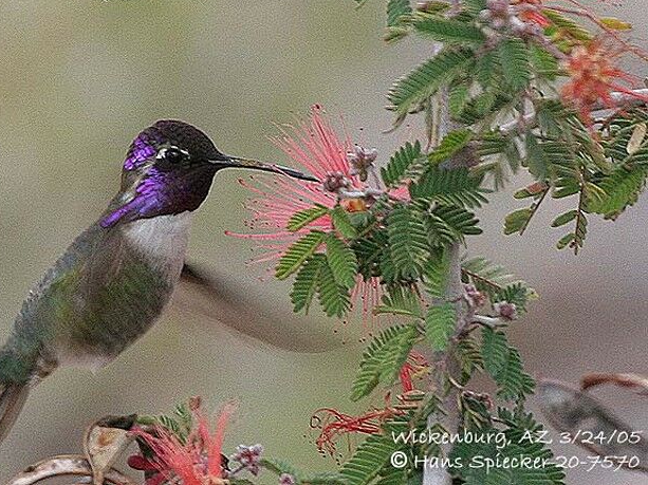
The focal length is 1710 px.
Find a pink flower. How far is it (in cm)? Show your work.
Location: (306, 196)
Edge pixels: (276, 259), (322, 109)
Span in pixels = sqrt((322 - 276)^2 + (259 - 109)^2) = 157 px
True span: about 2.5 cm
Depth = focal length * true span / span in pixels = 1710 * 2.5 / 157 = 27.2 cm
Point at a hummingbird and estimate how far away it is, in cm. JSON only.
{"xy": [108, 272], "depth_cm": 29.6}
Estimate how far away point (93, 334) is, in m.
0.30
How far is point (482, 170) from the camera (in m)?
0.25
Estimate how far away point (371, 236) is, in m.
0.26
